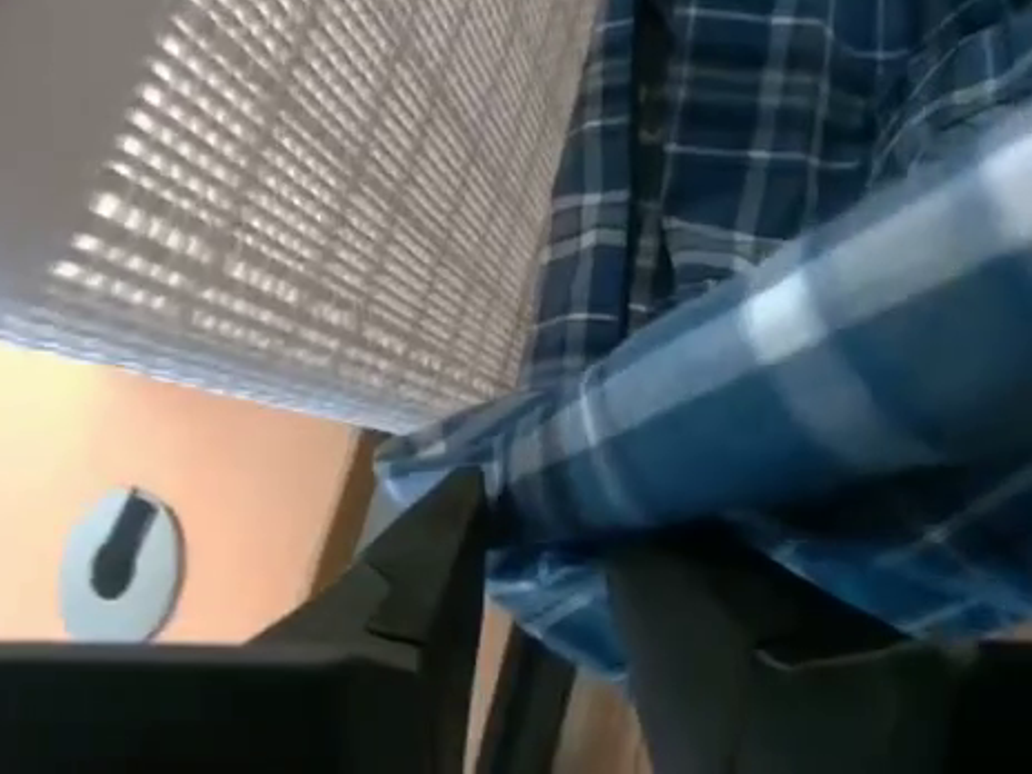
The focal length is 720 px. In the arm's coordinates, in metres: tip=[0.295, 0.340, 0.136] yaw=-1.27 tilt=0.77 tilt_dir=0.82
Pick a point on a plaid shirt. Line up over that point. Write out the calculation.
Plaid shirt: at (661, 454)
Where the gripper would land: (552, 505)
Offset right in the image ≈ 0.022 m
Offset up in the image ≈ 0.001 m
Image right, in the arm's axes = (cos(yaw), sin(yaw)) = (cos(-1.27), sin(-1.27)) = (0.296, -0.955)
Image up, in the arm's axes = (-sin(yaw), cos(yaw)) = (0.955, 0.296)
Move = offset right × image right + offset up × image up = 0.022 × (0.296, -0.955) + 0.001 × (0.955, 0.296) = (0.007, -0.021) m
New position = tip + move = (0.295, 0.340) + (0.007, -0.021) = (0.302, 0.319) m
Length of the move = √(0.007² + (-0.021)²) = 0.022 m
Lined up before the move (within 0.02 m)? 0.022 ≥ 0.02, so no
